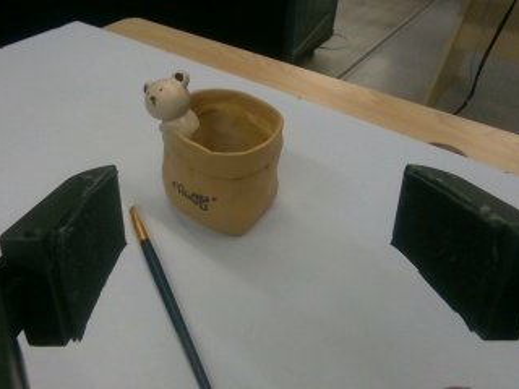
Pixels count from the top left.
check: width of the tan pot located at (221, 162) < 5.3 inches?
yes
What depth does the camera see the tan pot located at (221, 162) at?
8.0 inches
